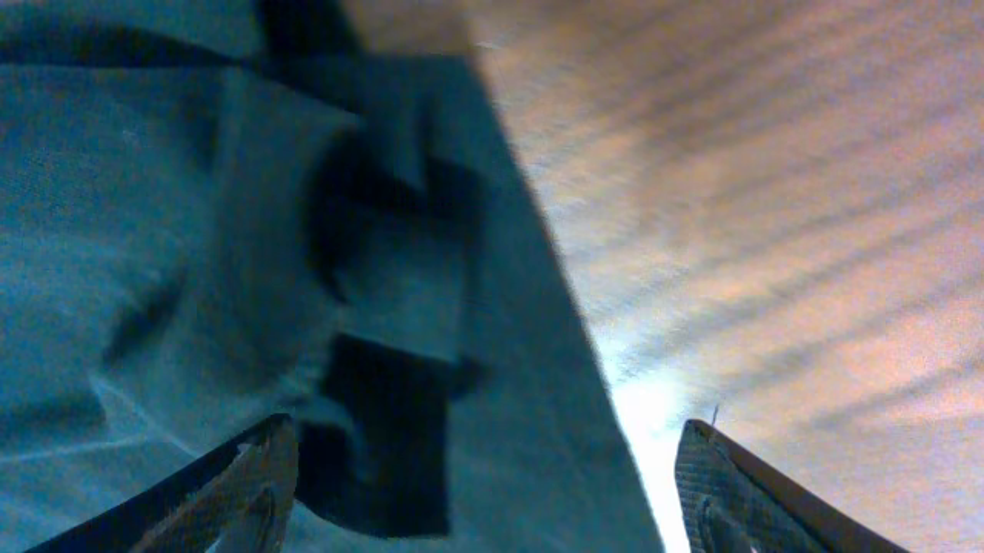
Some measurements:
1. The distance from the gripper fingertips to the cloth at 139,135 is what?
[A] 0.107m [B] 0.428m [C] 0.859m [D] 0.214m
A
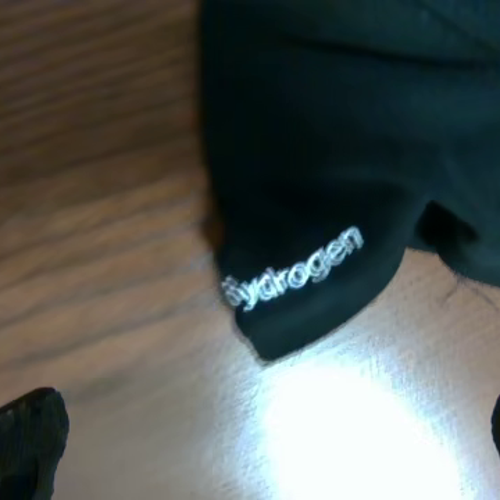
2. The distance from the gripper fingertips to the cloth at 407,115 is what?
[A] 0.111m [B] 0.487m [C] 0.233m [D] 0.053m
A
